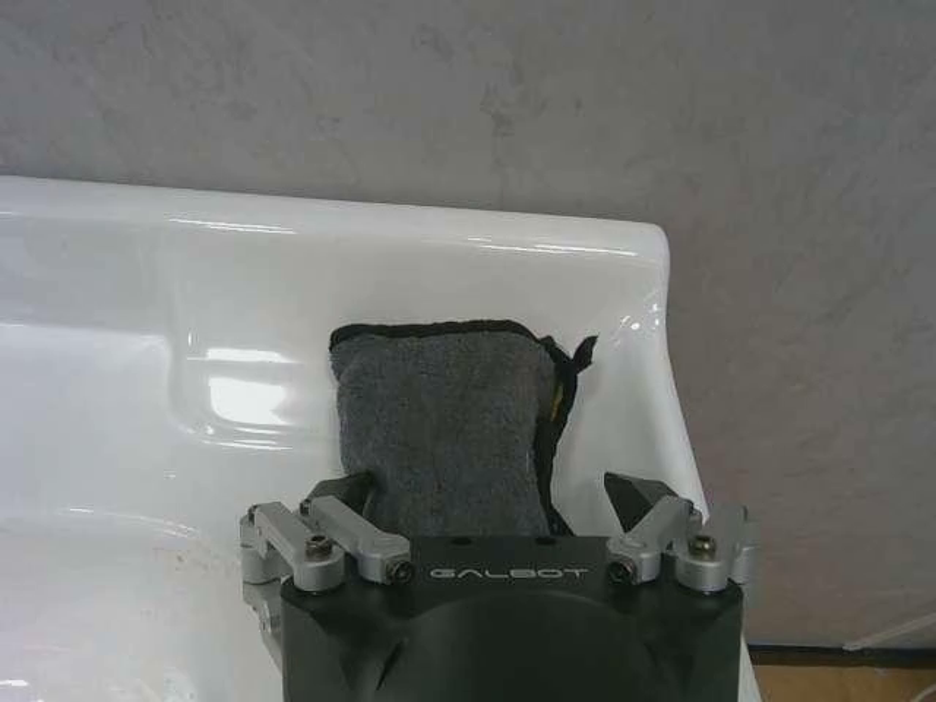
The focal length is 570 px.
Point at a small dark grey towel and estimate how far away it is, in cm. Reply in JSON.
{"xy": [438, 433], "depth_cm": 20.4}
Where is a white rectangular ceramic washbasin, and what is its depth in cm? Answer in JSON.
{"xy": [133, 306], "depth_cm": 26.2}
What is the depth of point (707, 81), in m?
0.211
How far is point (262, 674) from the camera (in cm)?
20.3
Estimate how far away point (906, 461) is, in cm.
43.5
